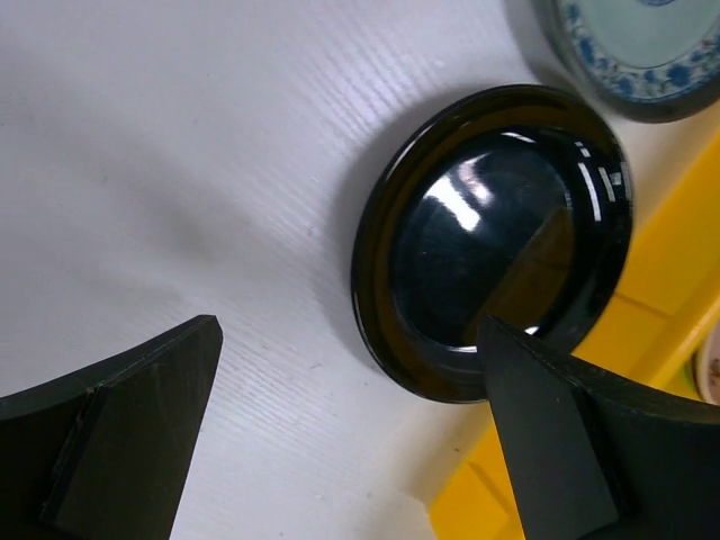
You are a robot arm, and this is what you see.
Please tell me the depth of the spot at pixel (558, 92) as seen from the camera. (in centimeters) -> I'd say 17.3 cm.
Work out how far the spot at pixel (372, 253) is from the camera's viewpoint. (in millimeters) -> I'd estimate 175 mm.
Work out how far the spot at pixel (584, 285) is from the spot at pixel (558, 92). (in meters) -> It's about 0.097 m.
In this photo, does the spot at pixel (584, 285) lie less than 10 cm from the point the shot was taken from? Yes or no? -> no
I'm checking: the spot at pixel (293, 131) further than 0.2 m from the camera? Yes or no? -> no
